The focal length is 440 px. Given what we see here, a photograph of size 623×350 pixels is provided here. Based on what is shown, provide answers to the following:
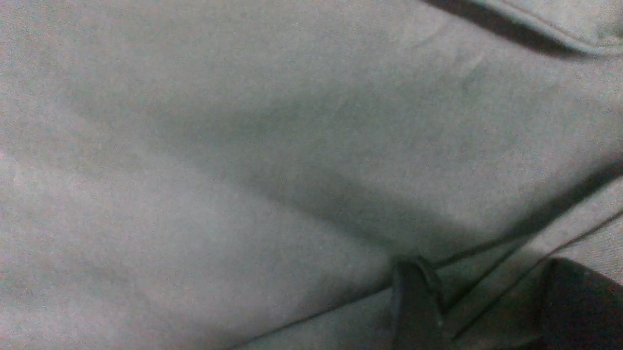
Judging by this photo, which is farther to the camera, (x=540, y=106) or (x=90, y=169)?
(x=90, y=169)

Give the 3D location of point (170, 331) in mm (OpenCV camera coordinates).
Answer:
(-51, 51, 150)

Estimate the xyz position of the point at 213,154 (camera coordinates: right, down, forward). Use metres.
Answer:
(-0.034, -0.009, 0.140)

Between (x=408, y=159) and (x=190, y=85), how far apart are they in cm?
7.2

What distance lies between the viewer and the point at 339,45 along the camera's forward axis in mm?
128

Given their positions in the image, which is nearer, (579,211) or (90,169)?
(579,211)

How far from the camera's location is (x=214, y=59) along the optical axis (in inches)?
5.40

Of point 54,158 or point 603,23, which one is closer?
point 603,23

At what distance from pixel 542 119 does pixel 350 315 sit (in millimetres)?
78

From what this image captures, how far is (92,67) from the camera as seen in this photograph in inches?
5.81

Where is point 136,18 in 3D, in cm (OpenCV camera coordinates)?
(-5.9, -5.3, 14.2)

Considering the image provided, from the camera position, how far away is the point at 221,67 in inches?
5.39

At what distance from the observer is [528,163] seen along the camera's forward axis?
12.0 cm

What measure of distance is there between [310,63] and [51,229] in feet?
0.360

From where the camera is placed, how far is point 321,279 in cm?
13.6

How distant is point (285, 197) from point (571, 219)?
0.080 meters

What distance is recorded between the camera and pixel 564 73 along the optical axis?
11.5 cm

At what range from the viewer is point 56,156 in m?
0.155

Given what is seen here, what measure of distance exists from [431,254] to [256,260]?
5.4 cm

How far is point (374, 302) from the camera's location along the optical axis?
0.132 meters
